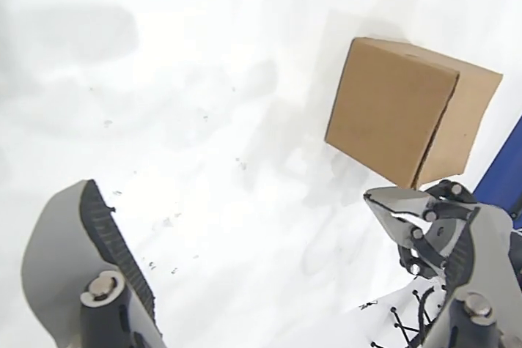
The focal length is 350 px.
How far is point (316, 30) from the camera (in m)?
0.220
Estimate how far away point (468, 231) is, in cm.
10.7
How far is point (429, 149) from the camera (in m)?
0.230
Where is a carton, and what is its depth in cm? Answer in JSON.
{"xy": [404, 125], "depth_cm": 23.6}
